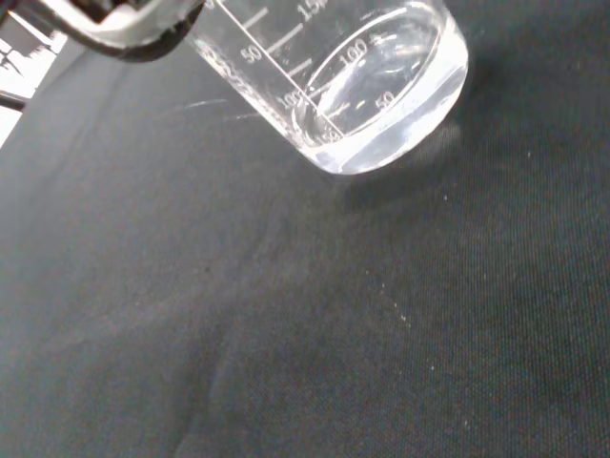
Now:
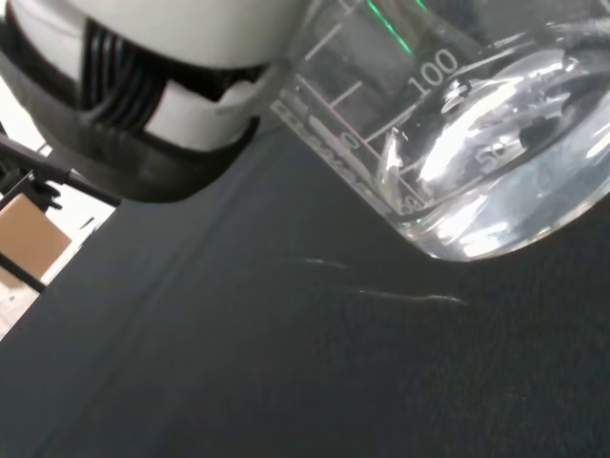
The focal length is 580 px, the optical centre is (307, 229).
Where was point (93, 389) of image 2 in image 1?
[15, 270]
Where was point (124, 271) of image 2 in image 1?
[34, 164]
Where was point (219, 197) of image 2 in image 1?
[114, 73]
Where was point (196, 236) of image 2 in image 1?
[96, 114]
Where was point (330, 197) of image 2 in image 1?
hidden
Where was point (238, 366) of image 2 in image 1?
[137, 213]
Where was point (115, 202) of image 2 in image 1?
[20, 106]
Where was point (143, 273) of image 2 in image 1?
[51, 161]
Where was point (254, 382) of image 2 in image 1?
[151, 220]
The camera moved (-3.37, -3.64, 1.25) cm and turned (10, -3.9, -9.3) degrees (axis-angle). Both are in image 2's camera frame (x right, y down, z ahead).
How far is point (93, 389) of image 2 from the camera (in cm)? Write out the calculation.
In image 1: (15, 270)
Lens distortion: small
Corrected for the turn = (15, 270) rotated by (-10, 3.9, 9.3) degrees = (47, 326)
Disparity in y = 326 - 389 = -63 px
Pixels from centre = 326 - 229 = 97 px
Depth = (focal length * move down - pixels from centre * move ahead) / disparity = (580 * (-3.64) - 97 * 1.25) / (-63) = (-2111.2 - 121.25) / (-63) = -2232.45 / (-63) = 35.4 cm
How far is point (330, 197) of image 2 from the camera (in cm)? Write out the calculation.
In image 1: hidden, so can't triangulate
Depth by eye ~ 36.6 cm
